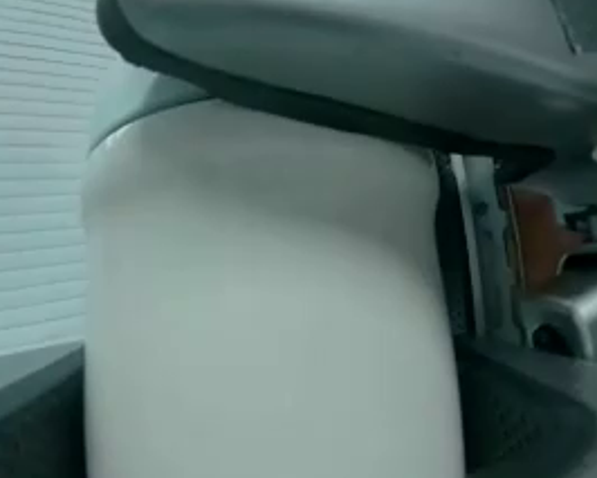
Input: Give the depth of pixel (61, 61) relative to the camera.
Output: It's 15.0 inches away.
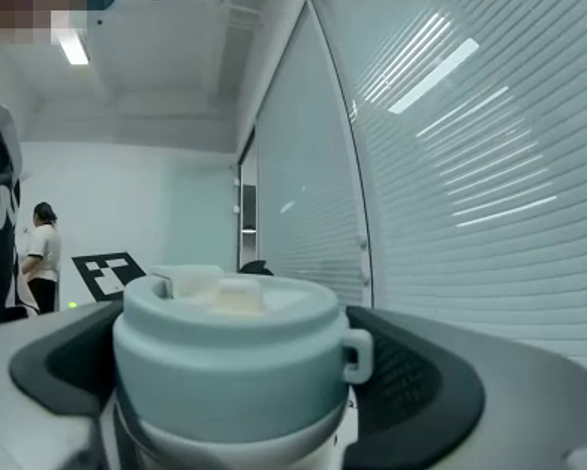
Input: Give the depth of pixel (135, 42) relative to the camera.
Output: It's 60.1 inches away.
